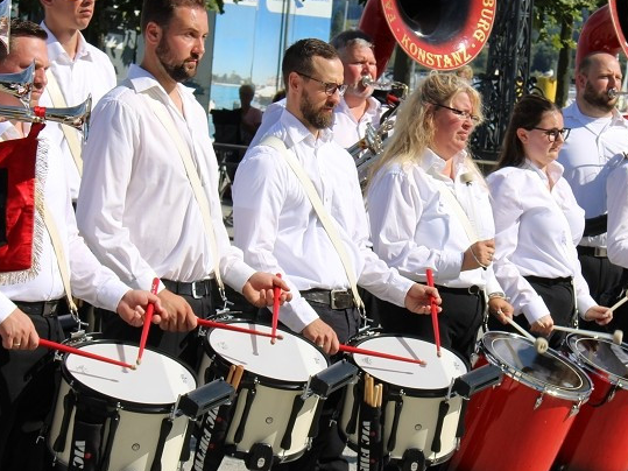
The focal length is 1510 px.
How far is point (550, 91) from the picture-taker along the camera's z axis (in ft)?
57.9

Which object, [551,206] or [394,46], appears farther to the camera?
[394,46]

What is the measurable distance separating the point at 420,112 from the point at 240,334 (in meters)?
1.45

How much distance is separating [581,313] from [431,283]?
44.0 inches

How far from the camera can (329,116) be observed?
5.30 metres

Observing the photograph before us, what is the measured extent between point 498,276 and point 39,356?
7.39ft

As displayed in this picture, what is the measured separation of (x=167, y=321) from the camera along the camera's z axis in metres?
4.59

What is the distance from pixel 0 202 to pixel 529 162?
9.10 ft

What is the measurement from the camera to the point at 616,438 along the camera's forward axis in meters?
5.66

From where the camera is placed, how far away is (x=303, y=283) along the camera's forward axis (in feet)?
17.3

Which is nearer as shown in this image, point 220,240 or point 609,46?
point 220,240

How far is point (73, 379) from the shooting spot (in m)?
4.25

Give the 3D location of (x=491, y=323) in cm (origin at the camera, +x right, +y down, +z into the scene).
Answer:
(74, 37, 627)

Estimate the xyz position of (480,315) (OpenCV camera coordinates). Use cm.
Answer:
(65, 31, 587)

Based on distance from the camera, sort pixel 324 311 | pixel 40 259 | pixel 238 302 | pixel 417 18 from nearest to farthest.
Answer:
1. pixel 40 259
2. pixel 324 311
3. pixel 238 302
4. pixel 417 18

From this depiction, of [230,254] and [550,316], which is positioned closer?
[230,254]

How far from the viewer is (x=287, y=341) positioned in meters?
4.89

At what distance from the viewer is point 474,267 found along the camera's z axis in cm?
567

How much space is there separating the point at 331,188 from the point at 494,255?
0.94 meters

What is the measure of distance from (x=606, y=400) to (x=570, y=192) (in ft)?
3.79

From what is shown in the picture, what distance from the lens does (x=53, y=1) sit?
5.86 metres

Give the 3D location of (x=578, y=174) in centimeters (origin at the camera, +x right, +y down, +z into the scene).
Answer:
(131, -30, 742)

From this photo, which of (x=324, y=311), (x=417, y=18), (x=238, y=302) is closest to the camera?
(x=324, y=311)
